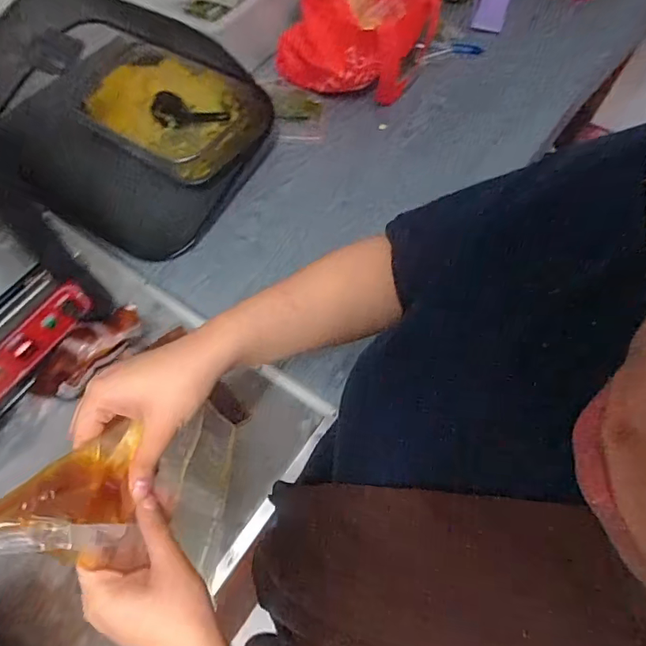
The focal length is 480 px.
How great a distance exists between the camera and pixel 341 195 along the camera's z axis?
0.786m

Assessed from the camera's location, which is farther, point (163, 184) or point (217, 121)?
point (217, 121)

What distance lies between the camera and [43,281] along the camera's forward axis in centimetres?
53.1

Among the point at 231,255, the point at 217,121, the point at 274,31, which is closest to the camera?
the point at 231,255

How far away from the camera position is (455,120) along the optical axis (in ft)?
2.888

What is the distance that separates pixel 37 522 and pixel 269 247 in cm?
52.6

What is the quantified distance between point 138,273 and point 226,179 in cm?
20.7

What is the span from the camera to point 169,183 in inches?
29.39

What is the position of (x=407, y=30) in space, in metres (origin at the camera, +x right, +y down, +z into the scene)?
(0.130, -0.458, 0.782)

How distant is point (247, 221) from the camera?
2.410 feet

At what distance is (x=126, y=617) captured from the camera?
27.8 centimetres

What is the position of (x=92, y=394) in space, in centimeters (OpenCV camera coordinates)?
(-15.3, 4.7, 30.7)

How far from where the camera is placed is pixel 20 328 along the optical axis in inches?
21.17

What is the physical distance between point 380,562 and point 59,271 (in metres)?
0.486

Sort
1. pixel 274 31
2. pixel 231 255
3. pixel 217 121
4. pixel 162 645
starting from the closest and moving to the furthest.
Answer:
pixel 162 645 < pixel 231 255 < pixel 217 121 < pixel 274 31

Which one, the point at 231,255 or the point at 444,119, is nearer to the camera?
the point at 231,255

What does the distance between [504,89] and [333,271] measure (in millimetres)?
700

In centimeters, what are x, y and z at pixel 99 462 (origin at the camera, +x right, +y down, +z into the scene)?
(-15.0, 9.3, 30.8)

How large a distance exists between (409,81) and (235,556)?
2.653 feet

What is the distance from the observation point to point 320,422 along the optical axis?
0.588 meters

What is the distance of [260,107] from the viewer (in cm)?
79.8

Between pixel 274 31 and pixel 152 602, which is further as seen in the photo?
pixel 274 31

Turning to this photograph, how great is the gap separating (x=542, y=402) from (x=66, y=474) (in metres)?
0.340
